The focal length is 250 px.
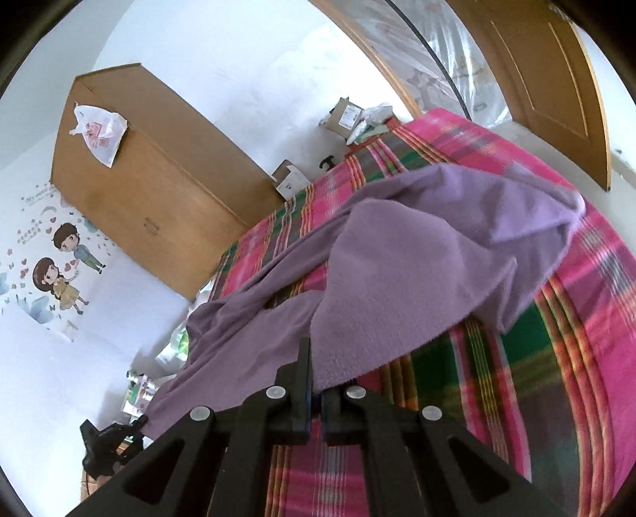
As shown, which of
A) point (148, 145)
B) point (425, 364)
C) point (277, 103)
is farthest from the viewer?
point (277, 103)

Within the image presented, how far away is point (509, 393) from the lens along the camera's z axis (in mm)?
109

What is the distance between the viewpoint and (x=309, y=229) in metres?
0.456

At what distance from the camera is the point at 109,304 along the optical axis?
1.076 meters

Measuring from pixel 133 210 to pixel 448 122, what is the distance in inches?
55.84

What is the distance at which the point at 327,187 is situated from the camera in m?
0.531

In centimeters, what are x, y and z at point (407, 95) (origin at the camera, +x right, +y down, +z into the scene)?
(51.7, -103.4, 101.3)

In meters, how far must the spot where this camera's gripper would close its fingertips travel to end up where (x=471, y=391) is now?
0.114

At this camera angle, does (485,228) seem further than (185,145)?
No

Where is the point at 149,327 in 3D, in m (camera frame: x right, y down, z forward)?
(-1.043, 0.304, 1.261)

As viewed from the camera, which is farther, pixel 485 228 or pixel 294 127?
pixel 294 127

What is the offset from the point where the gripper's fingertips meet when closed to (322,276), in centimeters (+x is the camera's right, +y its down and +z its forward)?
(0.9, -4.1, 20.4)

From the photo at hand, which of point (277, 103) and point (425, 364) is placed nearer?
point (425, 364)

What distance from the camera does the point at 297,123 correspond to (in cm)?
122.8

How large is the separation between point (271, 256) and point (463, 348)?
1.373ft

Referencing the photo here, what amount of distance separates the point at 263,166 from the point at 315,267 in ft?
4.413

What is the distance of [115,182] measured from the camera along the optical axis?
88.8 cm

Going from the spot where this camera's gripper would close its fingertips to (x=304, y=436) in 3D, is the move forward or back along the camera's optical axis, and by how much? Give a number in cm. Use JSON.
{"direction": "back", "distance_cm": 6.2}

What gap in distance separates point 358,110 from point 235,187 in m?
0.751

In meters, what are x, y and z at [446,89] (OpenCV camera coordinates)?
(0.909, -1.309, 1.116)

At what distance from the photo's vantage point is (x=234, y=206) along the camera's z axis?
3.575 feet

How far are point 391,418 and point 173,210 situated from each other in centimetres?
127.0

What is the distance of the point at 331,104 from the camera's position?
1125 millimetres

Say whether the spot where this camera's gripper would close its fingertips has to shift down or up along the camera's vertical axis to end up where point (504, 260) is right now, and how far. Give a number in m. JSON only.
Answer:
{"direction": "up", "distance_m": 0.051}

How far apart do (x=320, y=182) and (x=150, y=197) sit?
0.939m

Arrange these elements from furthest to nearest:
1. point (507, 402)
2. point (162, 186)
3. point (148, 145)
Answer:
point (162, 186)
point (148, 145)
point (507, 402)

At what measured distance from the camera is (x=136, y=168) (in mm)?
851
